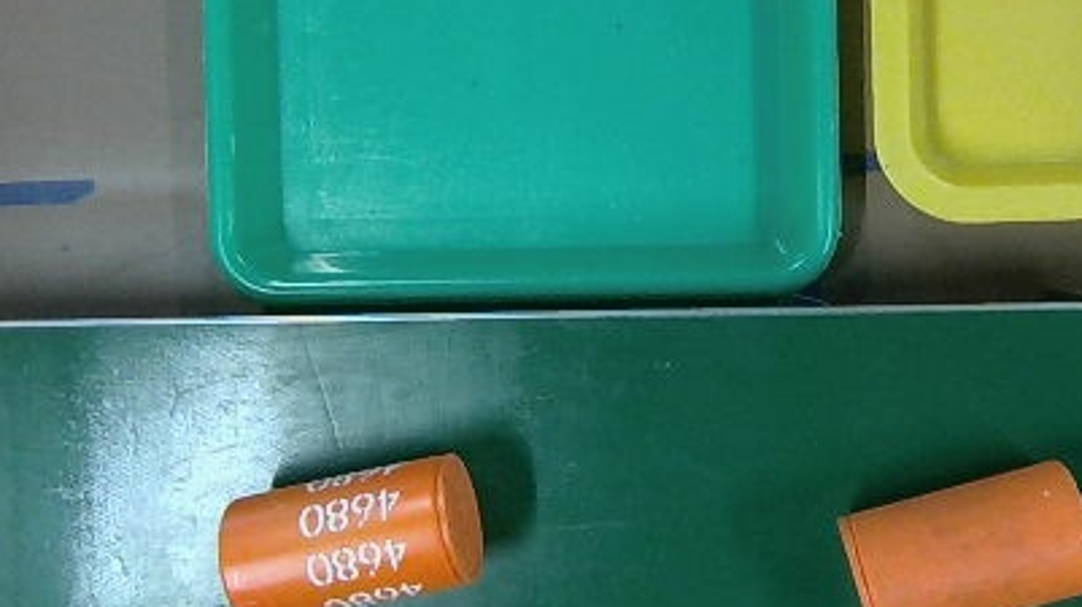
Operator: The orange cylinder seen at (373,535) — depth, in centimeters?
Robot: Roughly 43.7 cm
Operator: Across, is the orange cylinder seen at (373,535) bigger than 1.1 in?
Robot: Yes
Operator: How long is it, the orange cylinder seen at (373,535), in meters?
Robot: Roughly 0.091 m
